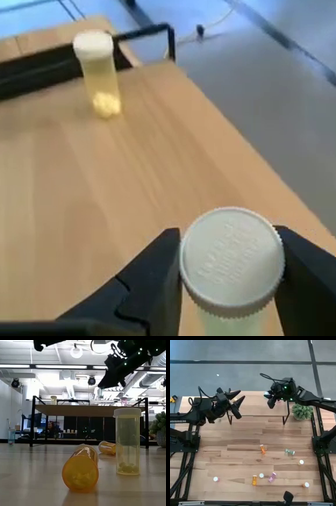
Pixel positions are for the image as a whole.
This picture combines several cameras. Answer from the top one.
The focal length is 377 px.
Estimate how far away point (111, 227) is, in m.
0.228
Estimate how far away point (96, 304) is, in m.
0.063
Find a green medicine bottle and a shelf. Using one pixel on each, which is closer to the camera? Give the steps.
Green medicine bottle: at (229, 273), depth ≈ 8.5 cm
Shelf: at (47, 190), depth ≈ 24.8 cm
Compare the depths: 8.5 < 24.8
Closer: green medicine bottle
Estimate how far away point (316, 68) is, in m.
2.039
